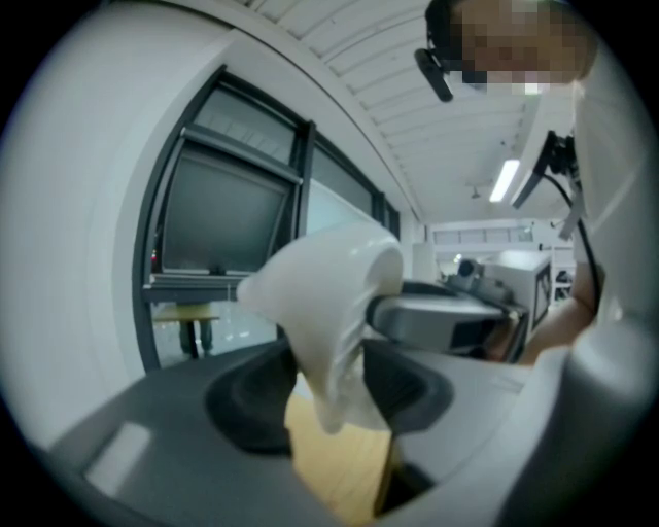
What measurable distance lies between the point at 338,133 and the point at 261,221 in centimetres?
125.2

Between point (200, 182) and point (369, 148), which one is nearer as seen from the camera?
point (200, 182)

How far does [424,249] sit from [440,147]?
1871 mm

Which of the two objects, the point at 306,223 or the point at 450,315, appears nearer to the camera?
the point at 450,315

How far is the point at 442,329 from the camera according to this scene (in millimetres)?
77

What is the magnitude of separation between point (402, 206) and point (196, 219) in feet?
11.114

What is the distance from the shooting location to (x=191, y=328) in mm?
1158

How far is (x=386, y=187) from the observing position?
2394 mm

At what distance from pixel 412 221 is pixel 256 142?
3.172 meters

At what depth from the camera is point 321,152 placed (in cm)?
150.6

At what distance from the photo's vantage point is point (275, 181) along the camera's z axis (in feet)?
3.433

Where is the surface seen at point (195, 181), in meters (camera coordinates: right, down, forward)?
(-0.809, -0.493, 0.687)

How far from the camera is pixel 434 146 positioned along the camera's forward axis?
5.132 feet

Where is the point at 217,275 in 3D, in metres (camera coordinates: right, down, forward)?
(-0.772, 0.078, 0.928)

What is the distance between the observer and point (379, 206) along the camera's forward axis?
2513 mm

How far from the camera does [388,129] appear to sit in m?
1.450

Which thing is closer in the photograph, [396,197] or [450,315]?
[450,315]

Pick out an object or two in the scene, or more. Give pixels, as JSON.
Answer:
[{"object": "bench", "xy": [336, 468]}]
